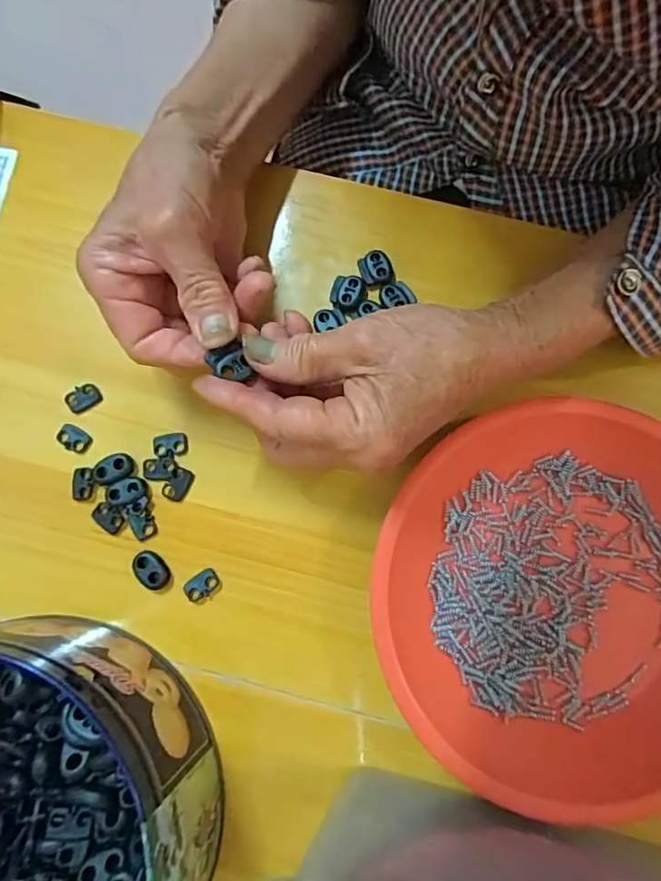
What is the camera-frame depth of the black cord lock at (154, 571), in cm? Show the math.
Opposite edges: (151, 550), (151, 591)
Real size parallel to the image plane ~ 2.2 cm
Apparent size = 591 - 550 = 41 px
Focal length ~ 520 px
Depth = focal length * real size / apparent size = 520 * 2.2 / 41 = 27.9 cm
